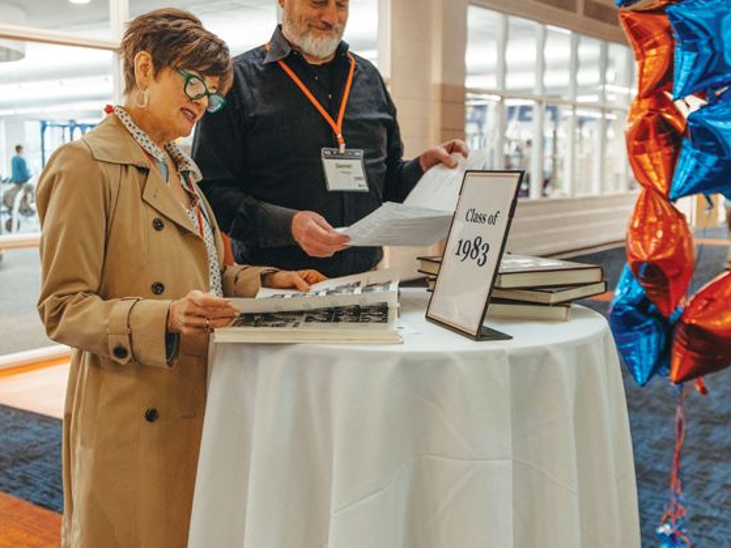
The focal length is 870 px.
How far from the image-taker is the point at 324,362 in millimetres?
1302

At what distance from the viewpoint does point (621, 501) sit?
1.54 m

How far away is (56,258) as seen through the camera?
4.55 ft

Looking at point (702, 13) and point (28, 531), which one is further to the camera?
point (28, 531)

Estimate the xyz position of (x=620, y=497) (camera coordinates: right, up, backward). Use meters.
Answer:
(0.44, -0.39, -1.54)

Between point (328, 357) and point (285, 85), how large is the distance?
955 mm

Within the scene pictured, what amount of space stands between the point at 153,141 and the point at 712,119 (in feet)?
4.99

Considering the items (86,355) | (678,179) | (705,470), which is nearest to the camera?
(86,355)

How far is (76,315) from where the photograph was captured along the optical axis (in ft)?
4.47

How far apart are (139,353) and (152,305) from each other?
0.08 m

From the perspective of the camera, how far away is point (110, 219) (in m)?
1.44

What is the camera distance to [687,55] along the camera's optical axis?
234cm

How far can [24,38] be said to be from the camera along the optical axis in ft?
16.5

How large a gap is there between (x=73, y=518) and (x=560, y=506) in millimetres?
839

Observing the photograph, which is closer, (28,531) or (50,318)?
(50,318)

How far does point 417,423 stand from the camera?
1.30 meters

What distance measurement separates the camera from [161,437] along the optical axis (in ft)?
4.92

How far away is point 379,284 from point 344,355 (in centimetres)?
27

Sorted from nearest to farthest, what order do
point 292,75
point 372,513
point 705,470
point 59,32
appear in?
point 372,513, point 292,75, point 705,470, point 59,32

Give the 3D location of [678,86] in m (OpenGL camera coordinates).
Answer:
(0.84, 0.50, -2.39)

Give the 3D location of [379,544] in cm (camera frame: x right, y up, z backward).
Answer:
(2, -40, -128)

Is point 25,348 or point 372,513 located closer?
point 372,513

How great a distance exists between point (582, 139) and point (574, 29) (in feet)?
6.33
